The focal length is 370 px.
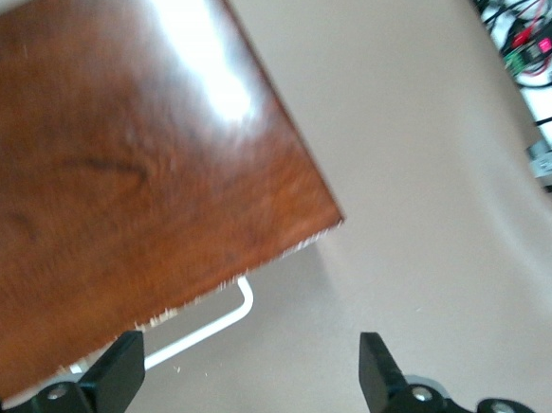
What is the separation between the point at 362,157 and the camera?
0.488 metres

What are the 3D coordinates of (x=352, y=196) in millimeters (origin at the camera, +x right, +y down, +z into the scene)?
(100, -13, 484)

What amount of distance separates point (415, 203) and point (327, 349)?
0.223m

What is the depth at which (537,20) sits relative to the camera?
0.496m

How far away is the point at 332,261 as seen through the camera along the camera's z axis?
47.7cm

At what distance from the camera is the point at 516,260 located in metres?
0.486

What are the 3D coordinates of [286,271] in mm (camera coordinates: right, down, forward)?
(14, 84, 474)

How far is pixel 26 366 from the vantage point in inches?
9.79

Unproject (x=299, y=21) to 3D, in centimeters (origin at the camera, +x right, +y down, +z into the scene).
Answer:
(3.2, -25.1, 50.0)

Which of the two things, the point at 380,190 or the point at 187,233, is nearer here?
the point at 187,233

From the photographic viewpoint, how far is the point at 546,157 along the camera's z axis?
19.29 inches

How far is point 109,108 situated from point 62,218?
3.38 inches

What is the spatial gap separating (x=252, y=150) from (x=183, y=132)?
5.2 cm

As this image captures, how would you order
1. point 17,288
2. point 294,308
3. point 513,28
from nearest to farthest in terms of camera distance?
point 17,288, point 294,308, point 513,28

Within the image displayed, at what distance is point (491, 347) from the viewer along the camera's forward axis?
0.477 metres

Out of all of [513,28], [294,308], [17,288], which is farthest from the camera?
[513,28]

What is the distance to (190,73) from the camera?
10.65 inches

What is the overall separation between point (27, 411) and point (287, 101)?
0.445 m

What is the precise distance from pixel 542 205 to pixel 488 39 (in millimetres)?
239

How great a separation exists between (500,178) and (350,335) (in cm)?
29.2

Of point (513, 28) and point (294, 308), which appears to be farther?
point (513, 28)

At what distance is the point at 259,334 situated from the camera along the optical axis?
467mm

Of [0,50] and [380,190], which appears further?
[380,190]
